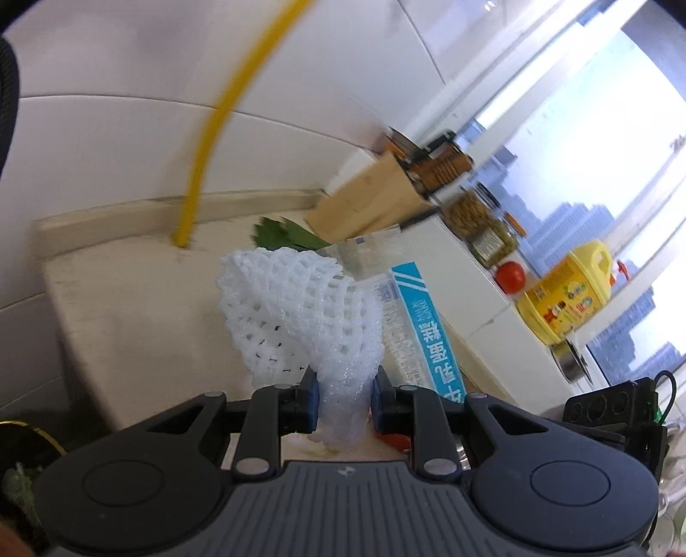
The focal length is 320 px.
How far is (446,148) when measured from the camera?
485 mm

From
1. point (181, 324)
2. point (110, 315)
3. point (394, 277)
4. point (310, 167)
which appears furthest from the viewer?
point (310, 167)

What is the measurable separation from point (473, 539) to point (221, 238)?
45.5 centimetres

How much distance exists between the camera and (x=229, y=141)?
0.35 m

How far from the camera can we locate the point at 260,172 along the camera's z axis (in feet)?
1.51

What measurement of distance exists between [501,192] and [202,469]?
0.78 m

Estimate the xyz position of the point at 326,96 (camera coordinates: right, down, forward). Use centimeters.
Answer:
(-2.8, -29.2, 40.1)

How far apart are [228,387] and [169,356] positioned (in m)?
0.07

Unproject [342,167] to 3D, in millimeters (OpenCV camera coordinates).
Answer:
(-7, -276, 651)

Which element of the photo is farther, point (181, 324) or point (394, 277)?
point (181, 324)

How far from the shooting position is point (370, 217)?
546 mm

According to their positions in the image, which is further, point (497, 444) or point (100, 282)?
point (100, 282)

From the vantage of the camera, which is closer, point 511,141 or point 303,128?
point 303,128

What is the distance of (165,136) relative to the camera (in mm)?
263

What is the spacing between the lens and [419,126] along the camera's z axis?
0.68 meters

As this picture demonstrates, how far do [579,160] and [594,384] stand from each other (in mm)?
566

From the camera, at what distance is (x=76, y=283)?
236mm

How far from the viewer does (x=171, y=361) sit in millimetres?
270

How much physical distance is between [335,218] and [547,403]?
0.61m

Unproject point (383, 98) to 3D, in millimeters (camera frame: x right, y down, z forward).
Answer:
(70, -367, 509)

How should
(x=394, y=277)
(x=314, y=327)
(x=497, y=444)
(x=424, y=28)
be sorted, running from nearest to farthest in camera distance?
1. (x=497, y=444)
2. (x=314, y=327)
3. (x=394, y=277)
4. (x=424, y=28)

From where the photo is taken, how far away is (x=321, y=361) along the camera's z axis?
0.412 feet

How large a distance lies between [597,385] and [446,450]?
0.88 metres
